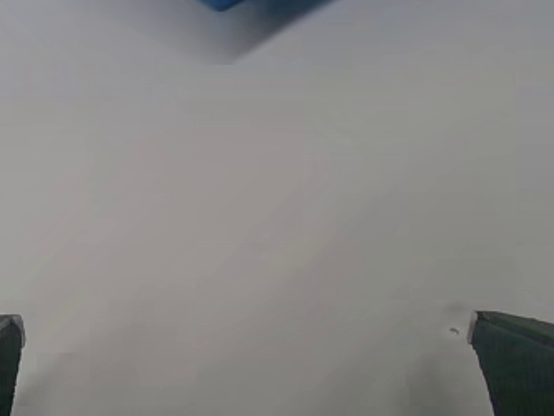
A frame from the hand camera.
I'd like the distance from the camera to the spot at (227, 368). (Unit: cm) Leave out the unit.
12.7

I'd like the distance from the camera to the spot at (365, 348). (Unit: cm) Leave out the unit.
13.1

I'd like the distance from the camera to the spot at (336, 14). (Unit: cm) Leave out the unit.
20.5

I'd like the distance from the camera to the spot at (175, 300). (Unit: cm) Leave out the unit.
13.7

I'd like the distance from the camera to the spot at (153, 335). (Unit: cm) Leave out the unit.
13.1

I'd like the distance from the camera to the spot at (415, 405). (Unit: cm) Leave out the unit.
12.3

